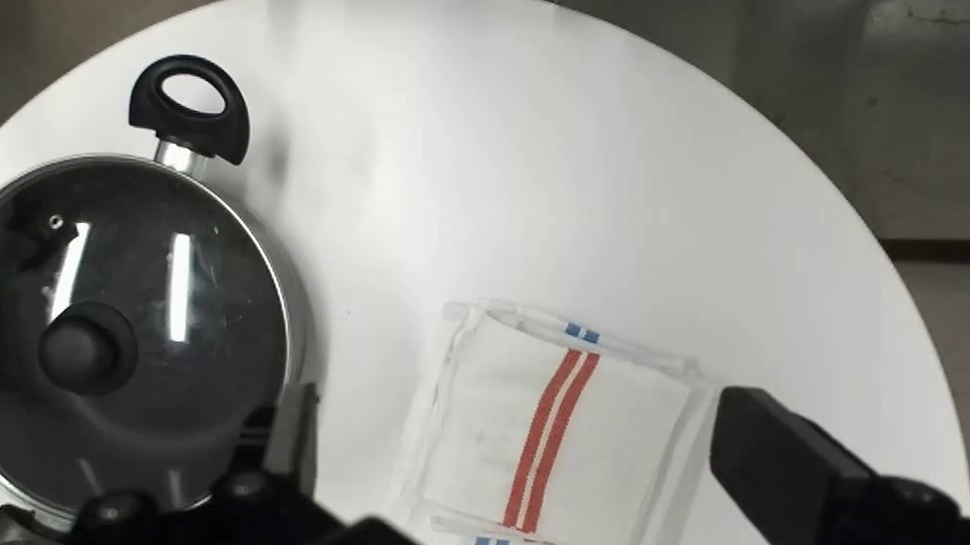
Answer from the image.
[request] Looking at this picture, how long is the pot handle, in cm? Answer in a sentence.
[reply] Taking its longest dimension, the pot handle measures about 7.6 centimetres.
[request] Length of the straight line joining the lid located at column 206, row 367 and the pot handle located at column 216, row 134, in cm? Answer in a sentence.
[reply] The distance separating the lid and the pot handle is roughly 20.4 centimetres.
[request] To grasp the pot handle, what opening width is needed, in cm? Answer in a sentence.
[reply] The width across the pot handle works out to 5.4 centimetres.
